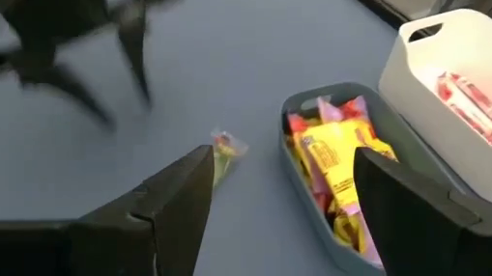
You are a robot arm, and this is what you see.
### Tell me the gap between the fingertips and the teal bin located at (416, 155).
roughly 196 millimetres

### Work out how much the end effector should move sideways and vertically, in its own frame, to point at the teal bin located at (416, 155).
121 millimetres to the right / 77 millimetres down

